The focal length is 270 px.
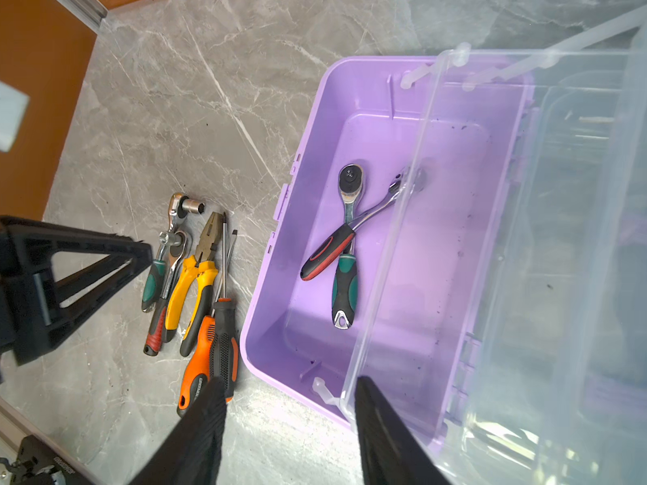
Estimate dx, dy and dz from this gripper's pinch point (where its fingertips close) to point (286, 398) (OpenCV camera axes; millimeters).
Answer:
(-26, 102, 186)

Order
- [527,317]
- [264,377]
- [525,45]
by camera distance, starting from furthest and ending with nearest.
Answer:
[525,45] → [527,317] → [264,377]

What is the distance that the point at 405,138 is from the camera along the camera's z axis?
0.947ft

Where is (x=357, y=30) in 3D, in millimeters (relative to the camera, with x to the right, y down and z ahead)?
(39, -240, 330)

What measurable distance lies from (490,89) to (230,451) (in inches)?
15.40

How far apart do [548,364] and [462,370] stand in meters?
0.095

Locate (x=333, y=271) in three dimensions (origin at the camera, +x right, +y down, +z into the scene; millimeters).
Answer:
(8, 28, 287)

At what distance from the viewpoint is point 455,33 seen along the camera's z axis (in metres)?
0.297

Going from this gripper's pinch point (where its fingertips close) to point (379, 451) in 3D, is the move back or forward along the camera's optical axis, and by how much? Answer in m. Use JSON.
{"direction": "back", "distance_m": 0.021}

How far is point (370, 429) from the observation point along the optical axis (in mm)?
81

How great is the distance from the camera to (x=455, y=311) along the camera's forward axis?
9.73 inches

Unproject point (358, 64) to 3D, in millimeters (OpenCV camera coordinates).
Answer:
(29, -147, 241)

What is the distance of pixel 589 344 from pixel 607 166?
0.130 metres

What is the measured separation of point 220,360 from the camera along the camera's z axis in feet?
0.903

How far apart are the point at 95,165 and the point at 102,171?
1.02 inches

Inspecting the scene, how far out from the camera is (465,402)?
18.4 cm

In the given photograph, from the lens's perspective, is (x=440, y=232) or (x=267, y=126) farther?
(x=267, y=126)

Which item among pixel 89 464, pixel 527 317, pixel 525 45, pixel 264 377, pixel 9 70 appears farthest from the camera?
pixel 9 70

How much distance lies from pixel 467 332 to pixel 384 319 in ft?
0.283

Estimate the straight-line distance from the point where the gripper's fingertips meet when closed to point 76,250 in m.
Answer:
0.147

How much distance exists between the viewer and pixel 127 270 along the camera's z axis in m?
0.177

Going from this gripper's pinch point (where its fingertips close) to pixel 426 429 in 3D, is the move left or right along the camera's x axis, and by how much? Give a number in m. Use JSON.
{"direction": "right", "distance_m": 0.076}

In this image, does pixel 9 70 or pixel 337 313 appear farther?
pixel 9 70

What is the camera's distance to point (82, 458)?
0.339 m

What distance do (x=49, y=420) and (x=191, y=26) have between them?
0.623 meters

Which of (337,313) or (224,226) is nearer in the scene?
(337,313)

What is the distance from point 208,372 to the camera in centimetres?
28.8
